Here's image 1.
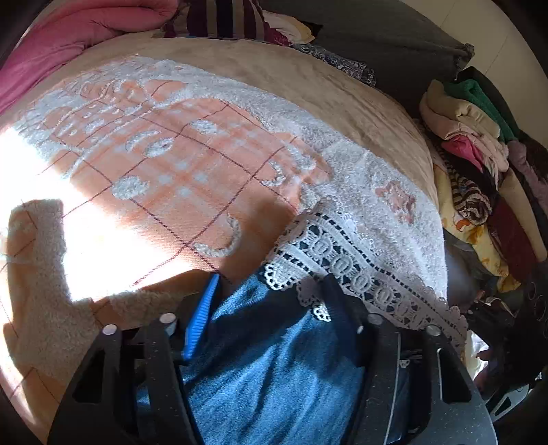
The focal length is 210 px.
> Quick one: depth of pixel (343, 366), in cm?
Close to 9.2 cm.
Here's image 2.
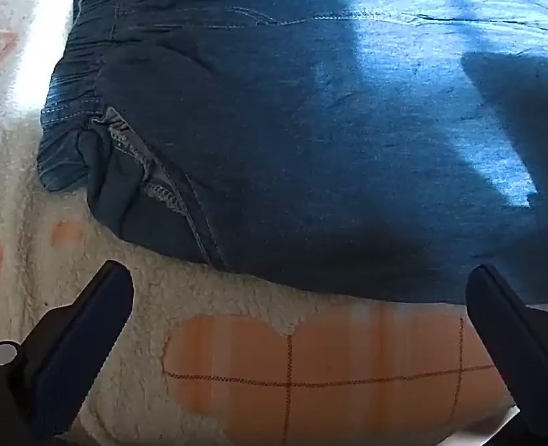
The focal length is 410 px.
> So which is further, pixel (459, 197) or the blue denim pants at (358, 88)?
The blue denim pants at (358, 88) are further.
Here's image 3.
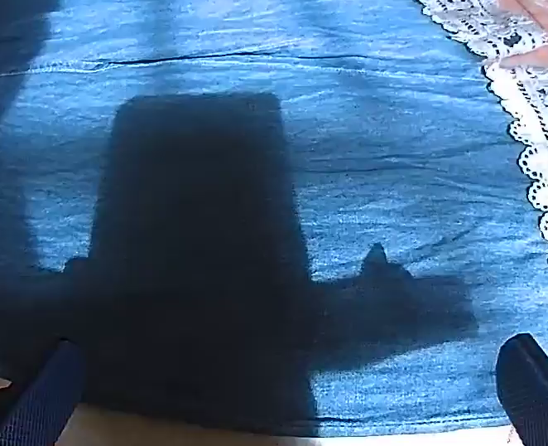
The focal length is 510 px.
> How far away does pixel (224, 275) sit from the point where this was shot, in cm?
It's 19.1 cm away.
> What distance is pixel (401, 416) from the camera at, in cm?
It's about 16.1 cm away.
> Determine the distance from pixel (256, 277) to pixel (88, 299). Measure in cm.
Estimated: 6.5 cm.
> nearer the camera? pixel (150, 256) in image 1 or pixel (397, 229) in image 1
pixel (150, 256) in image 1
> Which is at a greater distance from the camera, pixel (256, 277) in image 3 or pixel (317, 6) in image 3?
Pixel (317, 6) in image 3 is more distant.
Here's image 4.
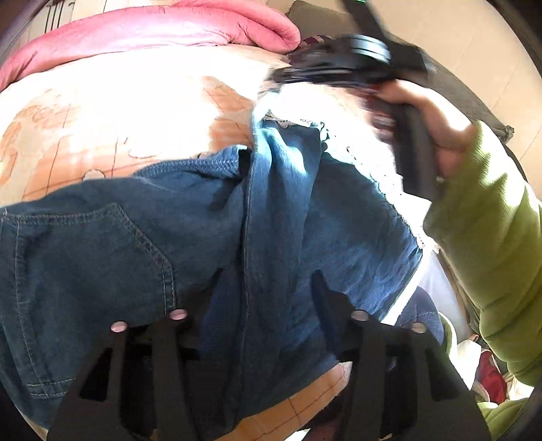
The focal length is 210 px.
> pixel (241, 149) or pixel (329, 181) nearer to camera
That would be pixel (241, 149).
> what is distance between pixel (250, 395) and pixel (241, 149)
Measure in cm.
The distance is about 18.7 cm.
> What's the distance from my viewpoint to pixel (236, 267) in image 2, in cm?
16.0 cm or so.
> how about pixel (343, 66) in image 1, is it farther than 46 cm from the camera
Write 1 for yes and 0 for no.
1
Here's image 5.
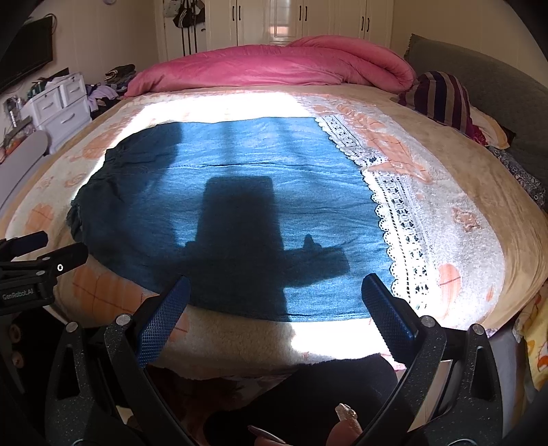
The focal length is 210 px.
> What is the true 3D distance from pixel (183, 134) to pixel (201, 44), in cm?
~322.5 cm
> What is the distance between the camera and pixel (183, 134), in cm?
Looks like 35.8 cm.
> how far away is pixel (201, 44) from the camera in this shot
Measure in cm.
That's 221.9 cm.
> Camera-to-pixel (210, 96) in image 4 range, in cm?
I'd say 26.7 cm.
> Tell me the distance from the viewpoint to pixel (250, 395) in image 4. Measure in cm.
Pixel (250, 395) in image 4 sits about 8.9 cm away.
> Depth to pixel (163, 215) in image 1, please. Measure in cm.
I'd say 12.2 cm.
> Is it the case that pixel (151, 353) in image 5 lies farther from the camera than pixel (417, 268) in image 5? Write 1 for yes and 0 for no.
0
